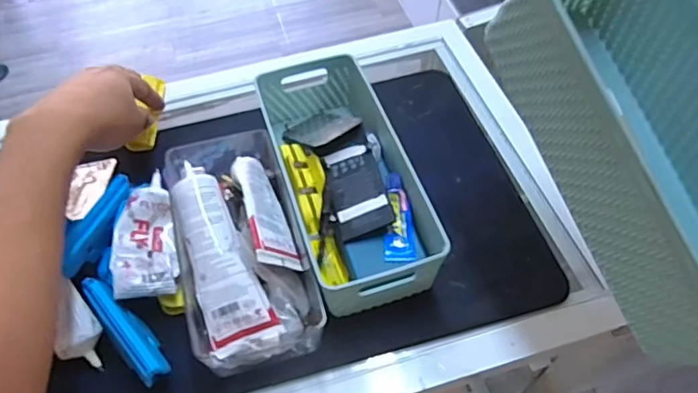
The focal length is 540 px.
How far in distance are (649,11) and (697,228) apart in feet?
0.469

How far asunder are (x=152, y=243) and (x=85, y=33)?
7.080 feet

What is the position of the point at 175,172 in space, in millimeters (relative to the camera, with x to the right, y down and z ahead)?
(-152, -21, 467)

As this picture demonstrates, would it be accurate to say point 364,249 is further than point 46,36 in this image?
No

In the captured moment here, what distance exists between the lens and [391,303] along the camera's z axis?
448 millimetres

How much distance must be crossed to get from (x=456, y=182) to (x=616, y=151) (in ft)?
0.799

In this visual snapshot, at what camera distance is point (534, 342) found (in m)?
0.432

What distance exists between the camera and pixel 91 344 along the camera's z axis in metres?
0.418

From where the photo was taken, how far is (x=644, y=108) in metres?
0.365

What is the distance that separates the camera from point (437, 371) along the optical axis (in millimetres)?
420

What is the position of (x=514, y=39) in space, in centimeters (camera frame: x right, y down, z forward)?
(9.9, -9.4, 32.4)

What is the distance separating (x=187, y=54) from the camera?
7.024 feet

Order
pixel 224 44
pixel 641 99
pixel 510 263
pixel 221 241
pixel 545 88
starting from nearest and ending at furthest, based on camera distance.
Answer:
pixel 545 88 < pixel 641 99 < pixel 221 241 < pixel 510 263 < pixel 224 44

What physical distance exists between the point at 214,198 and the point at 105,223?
9.9cm

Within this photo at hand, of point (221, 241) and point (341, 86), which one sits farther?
point (341, 86)

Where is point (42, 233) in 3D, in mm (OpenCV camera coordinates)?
(-198, 24, 342)

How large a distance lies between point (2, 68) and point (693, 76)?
2398 mm

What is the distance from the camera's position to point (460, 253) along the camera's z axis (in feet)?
1.557

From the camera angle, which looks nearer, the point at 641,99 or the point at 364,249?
the point at 641,99

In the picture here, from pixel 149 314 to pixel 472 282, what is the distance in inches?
10.61

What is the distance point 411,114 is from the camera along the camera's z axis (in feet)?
1.874

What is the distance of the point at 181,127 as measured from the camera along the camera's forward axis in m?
0.581

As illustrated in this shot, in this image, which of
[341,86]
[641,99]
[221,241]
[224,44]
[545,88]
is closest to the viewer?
[545,88]
